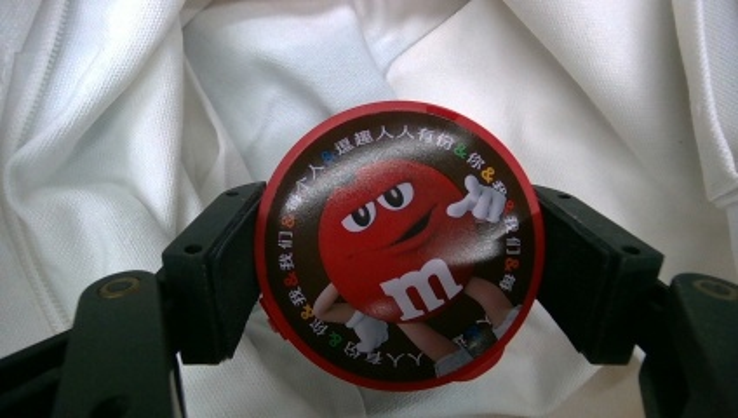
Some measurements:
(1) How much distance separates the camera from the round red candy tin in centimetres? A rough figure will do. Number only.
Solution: 8
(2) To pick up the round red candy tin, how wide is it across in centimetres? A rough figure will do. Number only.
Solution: 6
